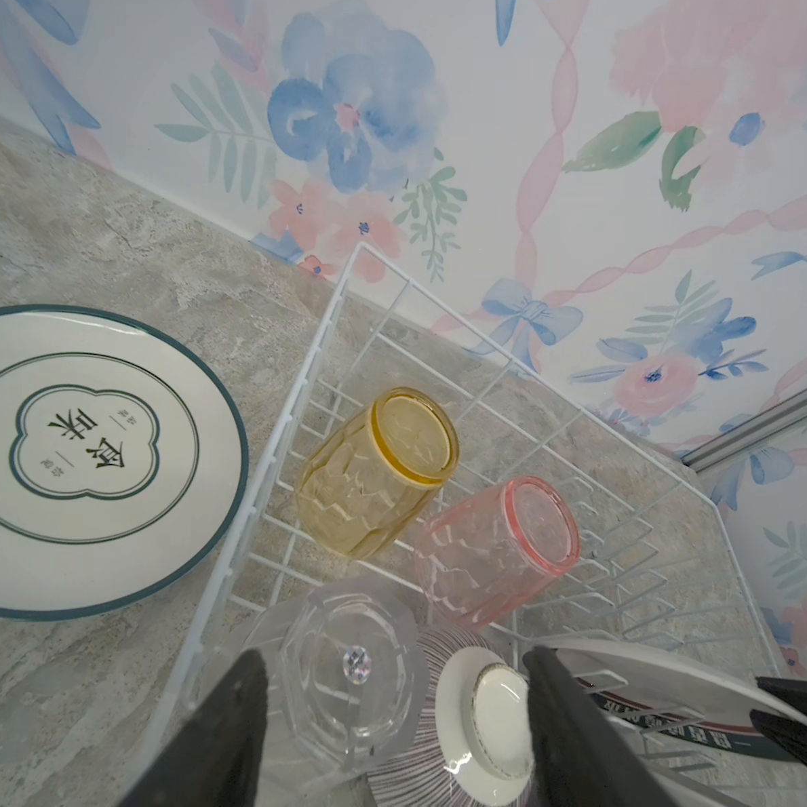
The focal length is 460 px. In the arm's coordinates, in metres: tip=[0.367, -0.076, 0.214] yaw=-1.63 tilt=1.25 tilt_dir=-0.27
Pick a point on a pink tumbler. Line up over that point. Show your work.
Pink tumbler: pixel (489, 557)
Where the gripper would land: (173, 774)
Gap right in the image ≈ 0.145 m
Gap up in the image ≈ 0.104 m
Image right, in the arm's axes = (cos(yaw), sin(yaw)) = (cos(-1.63), sin(-1.63)) = (-0.059, -0.998)
Image up, in the arm's axes = (-sin(yaw), cos(yaw)) = (0.998, -0.059)
Move = gap right · image right + gap up · image up = 0.145 · (-0.059, -0.998) + 0.104 · (0.998, -0.059) = (0.095, -0.151) m
New position = tip + move = (0.367, -0.076) + (0.095, -0.151) = (0.462, -0.227) m
Length of the move = √(0.095² + (-0.151)²) = 0.178 m
Lined up before the move (within 0.02 m)? 0.178 ≥ 0.02, so no
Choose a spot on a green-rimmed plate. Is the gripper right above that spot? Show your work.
Green-rimmed plate: pixel (38, 462)
Where the gripper would land: (173, 774)
Gap right in the image ≈ -0.109 m
Gap up in the image ≈ 0.122 m
Image right, in the arm's axes = (cos(yaw), sin(yaw)) = (cos(-1.63), sin(-1.63)) = (-0.059, -0.998)
Image up, in the arm's axes = (-sin(yaw), cos(yaw)) = (0.998, -0.059)
Move = gap right · image right + gap up · image up = -0.109 · (-0.059, -0.998) + 0.122 · (0.998, -0.059) = (0.128, 0.102) m
New position = tip + move = (0.367, -0.076) + (0.128, 0.102) = (0.495, 0.026) m
Length of the move = √(0.128² + 0.102²) = 0.164 m
Lined up (within 0.02 m)? 0.164 ≥ 0.02, so no
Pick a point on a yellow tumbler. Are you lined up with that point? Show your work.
Yellow tumbler: pixel (377, 479)
Where the gripper would land: (173, 774)
Gap right in the image ≈ 0.053 m
Gap up in the image ≈ 0.120 m
Image right, in the arm's axes = (cos(yaw), sin(yaw)) = (cos(-1.63), sin(-1.63)) = (-0.059, -0.998)
Image up, in the arm's axes = (-sin(yaw), cos(yaw)) = (0.998, -0.059)
Move = gap right · image right + gap up · image up = 0.053 · (-0.059, -0.998) + 0.120 · (0.998, -0.059) = (0.117, -0.060) m
New position = tip + move = (0.367, -0.076) + (0.117, -0.060) = (0.484, -0.136) m
Length of the move = √(0.117² + (-0.060)²) = 0.131 m
Lined up (within 0.02 m)? 0.131 ≥ 0.02, so no
